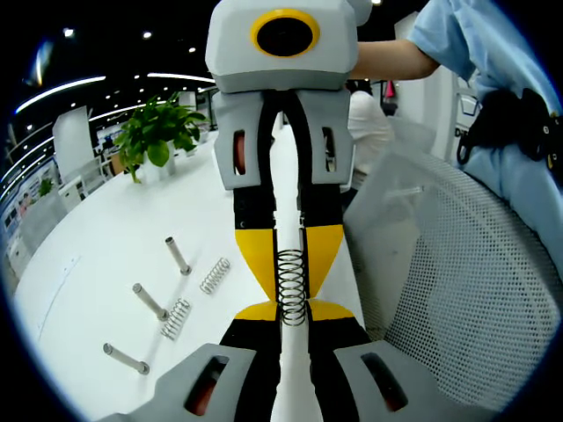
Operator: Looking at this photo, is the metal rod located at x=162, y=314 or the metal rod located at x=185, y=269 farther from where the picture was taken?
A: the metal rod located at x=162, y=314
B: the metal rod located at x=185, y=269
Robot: B
